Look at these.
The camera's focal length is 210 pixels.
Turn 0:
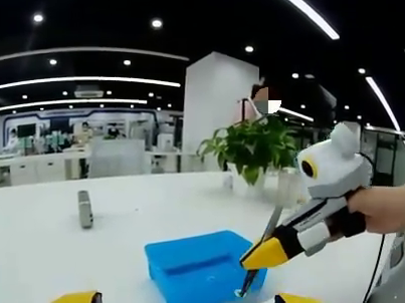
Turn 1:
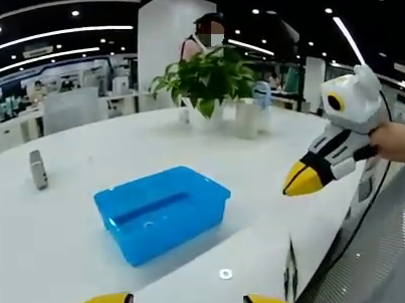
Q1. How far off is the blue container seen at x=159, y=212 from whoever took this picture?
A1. 0.32 metres

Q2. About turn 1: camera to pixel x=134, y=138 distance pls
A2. 0.73 metres

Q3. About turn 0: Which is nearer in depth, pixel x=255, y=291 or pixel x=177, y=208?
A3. Pixel x=255, y=291

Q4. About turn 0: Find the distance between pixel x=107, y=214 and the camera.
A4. 0.55 metres

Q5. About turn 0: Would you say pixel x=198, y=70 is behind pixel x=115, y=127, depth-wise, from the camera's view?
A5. No

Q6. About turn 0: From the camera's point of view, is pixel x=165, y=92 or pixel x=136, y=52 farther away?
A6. Pixel x=165, y=92

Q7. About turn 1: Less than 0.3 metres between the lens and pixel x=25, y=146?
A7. No

